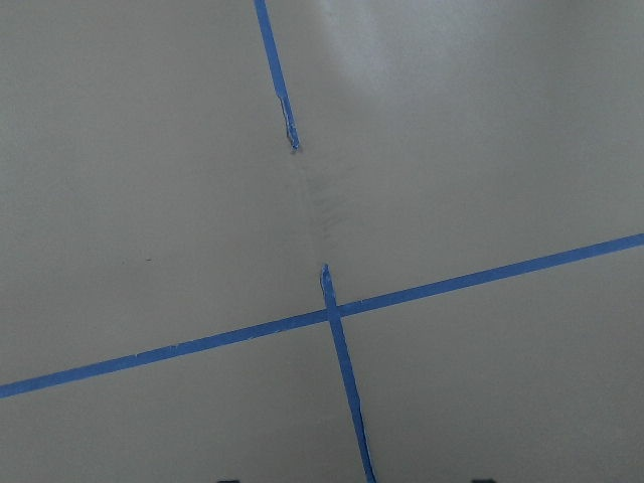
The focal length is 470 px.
If you measured straight from the point at (149, 358) to the point at (31, 445) with a ruler, what would you get? Answer in centimeters.
Approximately 11.7 cm

Estimate depth: the point at (360, 343). Answer in centimeters.
Approximately 39.4 cm

What is the depth value of the point at (342, 73)? Answer in centimeters.
Approximately 43.0 cm

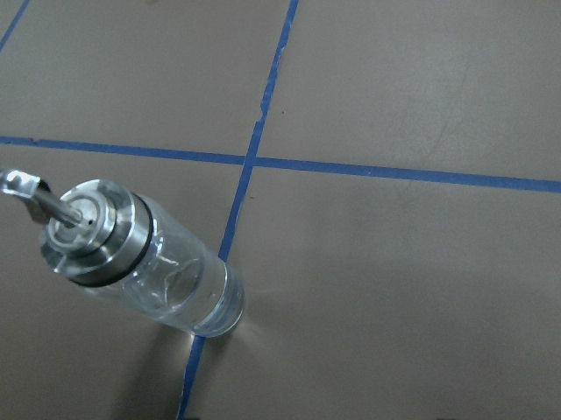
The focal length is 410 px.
If you measured straight from the point at (370, 364) to the point at (8, 353) with a ruler, what would you get? Answer in centimeters.
Approximately 31.5 cm

Estimate depth: the point at (138, 191). Answer in centimeters.
Approximately 40.2 cm

What is the depth value of the point at (520, 395)? Answer in centimeters.
Approximately 27.1 cm

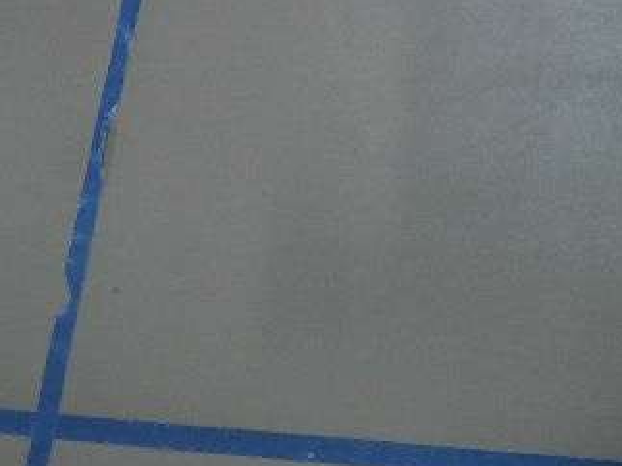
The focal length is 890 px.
If you measured straight from the point at (99, 189) to the point at (555, 60) with a ruler, what would you get? Answer in centimeters.
Approximately 20.4 cm

Estimate depth: the point at (139, 316). Answer in centimeters.
Approximately 37.5 cm

What is the depth value of the point at (218, 230)? Answer in centimeters.
Approximately 37.7 cm

